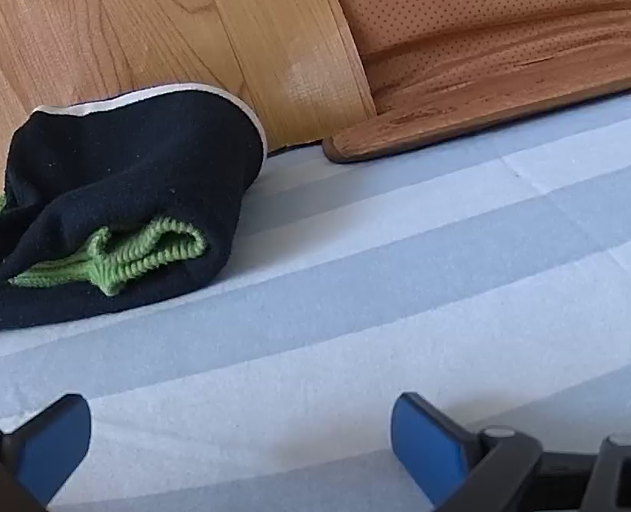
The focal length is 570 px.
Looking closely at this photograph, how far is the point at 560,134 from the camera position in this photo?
12.35 inches

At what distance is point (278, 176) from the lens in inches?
15.77

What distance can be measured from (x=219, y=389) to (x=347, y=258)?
0.097 meters

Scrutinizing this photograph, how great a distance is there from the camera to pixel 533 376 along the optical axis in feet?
0.534

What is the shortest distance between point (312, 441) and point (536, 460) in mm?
85

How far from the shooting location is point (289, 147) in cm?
44.9

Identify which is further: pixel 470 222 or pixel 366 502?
pixel 470 222

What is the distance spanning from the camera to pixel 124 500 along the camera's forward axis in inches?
5.92

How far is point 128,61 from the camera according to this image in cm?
38.9

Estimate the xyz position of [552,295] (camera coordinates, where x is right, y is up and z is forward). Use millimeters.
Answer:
(86, -13, 194)

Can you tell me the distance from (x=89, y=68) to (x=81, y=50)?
16 millimetres

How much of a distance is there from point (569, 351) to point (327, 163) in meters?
0.259

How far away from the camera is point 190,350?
0.736 ft

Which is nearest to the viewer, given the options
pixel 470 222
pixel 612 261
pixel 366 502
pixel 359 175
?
pixel 366 502

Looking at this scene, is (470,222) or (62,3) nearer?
(470,222)

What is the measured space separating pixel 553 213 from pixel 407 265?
7.2cm

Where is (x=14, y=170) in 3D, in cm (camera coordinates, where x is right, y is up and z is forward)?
(-13.0, 3.8, 22.3)

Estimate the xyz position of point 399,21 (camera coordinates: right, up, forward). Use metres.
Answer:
(0.069, 0.182, 0.419)

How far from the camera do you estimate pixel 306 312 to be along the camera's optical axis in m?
0.233

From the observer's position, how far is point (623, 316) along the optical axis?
16.9cm

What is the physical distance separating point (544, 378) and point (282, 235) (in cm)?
17.9

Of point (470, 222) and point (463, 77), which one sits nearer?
point (470, 222)

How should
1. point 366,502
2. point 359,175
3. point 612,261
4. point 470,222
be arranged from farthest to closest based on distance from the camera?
1. point 359,175
2. point 470,222
3. point 612,261
4. point 366,502
